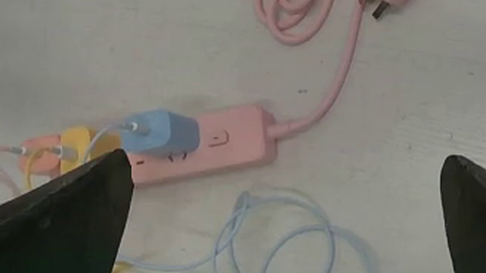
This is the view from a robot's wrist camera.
Q: In a straight line, how far is the blue plug @ <158, 132> from the fingertips? I need it in cm. A rough figure will do. Leave out the unit.
A: 29
Q: Along the gripper's pointing direction, would the yellow plug @ <74, 139> lie beyond a 20 cm advance?
A: no
Q: Would you say the yellow plug @ <74, 139> is left or right of the gripper?
A: left
